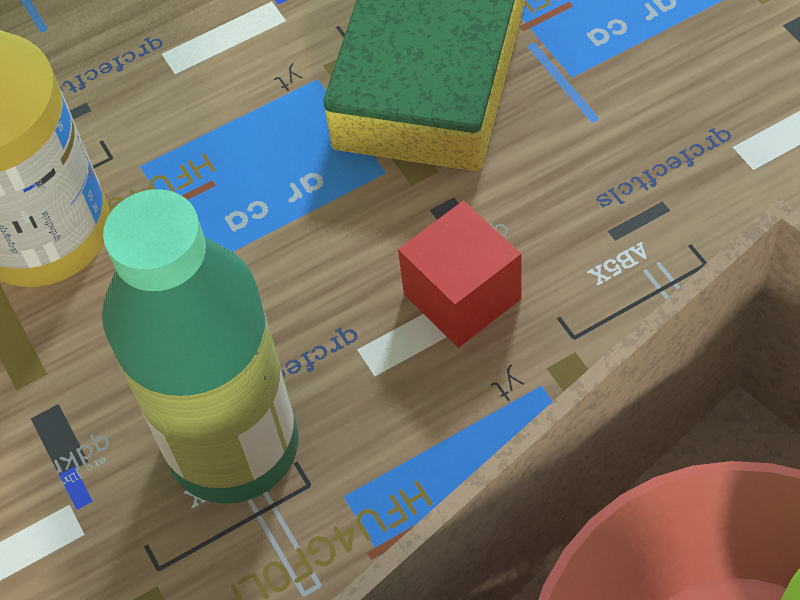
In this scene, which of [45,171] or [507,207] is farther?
[507,207]

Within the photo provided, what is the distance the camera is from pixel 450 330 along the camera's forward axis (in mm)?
605

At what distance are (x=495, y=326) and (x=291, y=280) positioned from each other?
0.090 metres

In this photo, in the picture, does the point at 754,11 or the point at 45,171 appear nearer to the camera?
the point at 45,171

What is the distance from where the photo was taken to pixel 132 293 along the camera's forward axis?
0.477 metres

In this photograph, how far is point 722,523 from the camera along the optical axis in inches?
18.57

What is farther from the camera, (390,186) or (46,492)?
(390,186)

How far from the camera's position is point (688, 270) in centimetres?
62.2

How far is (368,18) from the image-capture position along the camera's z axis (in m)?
0.661

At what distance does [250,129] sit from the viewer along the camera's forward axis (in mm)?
677

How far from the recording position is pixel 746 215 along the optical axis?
63.4 cm

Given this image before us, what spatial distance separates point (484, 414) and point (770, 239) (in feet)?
0.487

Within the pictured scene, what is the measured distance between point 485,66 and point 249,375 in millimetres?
201

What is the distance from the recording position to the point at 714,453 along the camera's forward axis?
0.575 metres

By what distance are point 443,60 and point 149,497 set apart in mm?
224

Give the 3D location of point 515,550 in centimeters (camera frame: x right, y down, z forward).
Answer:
(4.0, 8.6, 51.4)

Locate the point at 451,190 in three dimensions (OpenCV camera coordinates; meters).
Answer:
(0.023, -0.048, 0.652)
